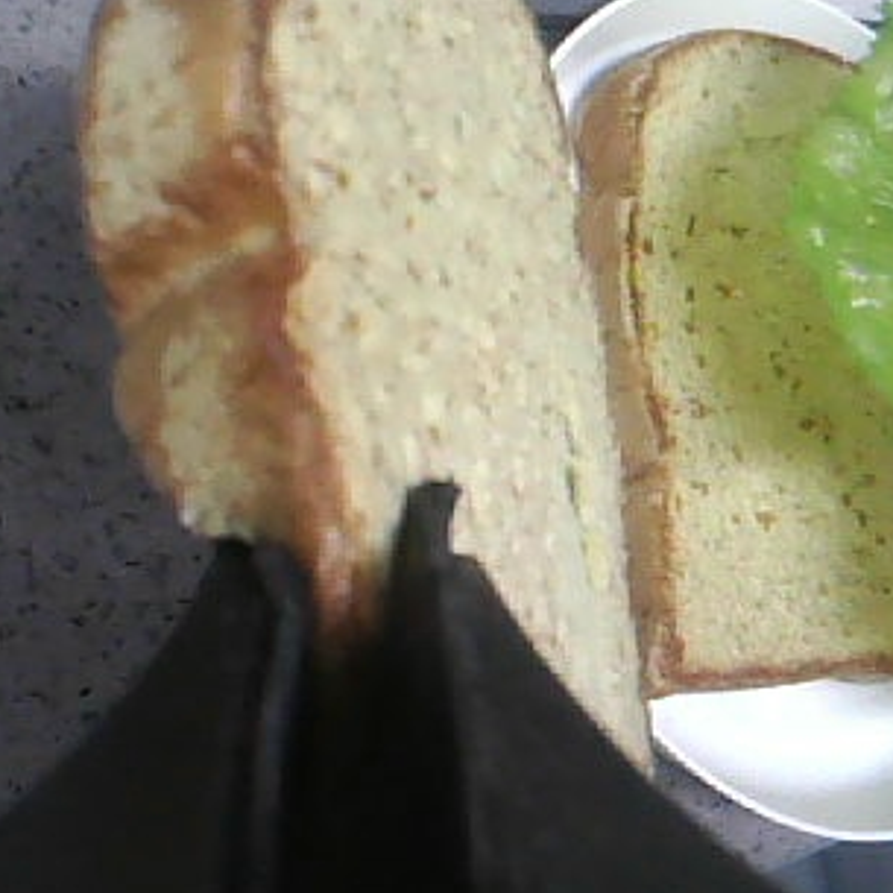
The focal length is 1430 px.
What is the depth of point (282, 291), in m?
0.12
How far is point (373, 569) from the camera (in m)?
0.11
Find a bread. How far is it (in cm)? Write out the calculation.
Location: (806, 546)
Opposite edges: (747, 37), (835, 675)
Apparent span = √((835 − 747)² + (675 − 37)²) = 644 px
True span ≈ 13.7 cm
Distance from the camera = focal length × true span / apparent span = 1430 × 13.7 / 644 = 30.4 cm
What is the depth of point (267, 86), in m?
0.12
